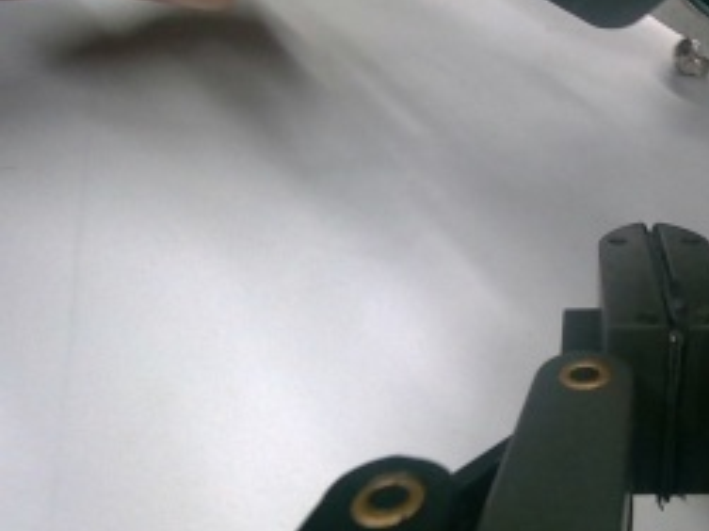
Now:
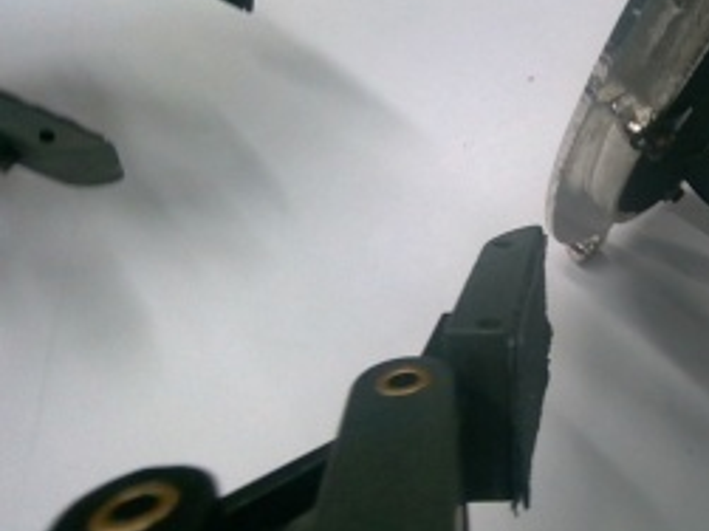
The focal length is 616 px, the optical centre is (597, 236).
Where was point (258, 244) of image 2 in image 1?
[312, 140]
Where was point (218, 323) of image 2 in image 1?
[275, 232]
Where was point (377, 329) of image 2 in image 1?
[467, 243]
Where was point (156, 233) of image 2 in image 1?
[188, 124]
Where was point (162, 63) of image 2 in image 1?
out of view
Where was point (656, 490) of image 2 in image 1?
out of view
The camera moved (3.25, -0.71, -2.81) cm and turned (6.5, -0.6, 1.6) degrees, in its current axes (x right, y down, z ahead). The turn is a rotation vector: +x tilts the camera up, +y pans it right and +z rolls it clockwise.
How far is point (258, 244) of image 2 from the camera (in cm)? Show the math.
Match in image 1: (312, 140)
Lens distortion: small
With the camera's turn undone = (312, 140) rotated by (-6.5, 0.6, -1.6) degrees = (321, 219)
Disparity in x = 321 - 258 = 63 px
Pixels from centre = 321 - 597 = -276 px
Depth = (focal length * move right - pixels from centre * move ahead) / disparity = (616 * 3.25 - (-276) * (-2.81)) / 63 = (2002 - 775.56) / 63 = 1226.44 / 63 = 19.5 cm
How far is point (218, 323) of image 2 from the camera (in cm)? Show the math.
Match in image 1: (275, 232)
Lens distortion: small
With the camera's turn undone = (275, 232) rotated by (-6.5, 0.6, -1.6) degrees = (282, 311)
Disparity in x = 282 - 218 = 64 px
Pixels from centre = 282 - 597 = -315 px
Depth = (focal length * move right - pixels from centre * move ahead) / disparity = (616 * 3.25 - (-315) * (-2.81)) / 64 = (2002 - 885.15) / 64 = 1116.85 / 64 = 17.5 cm
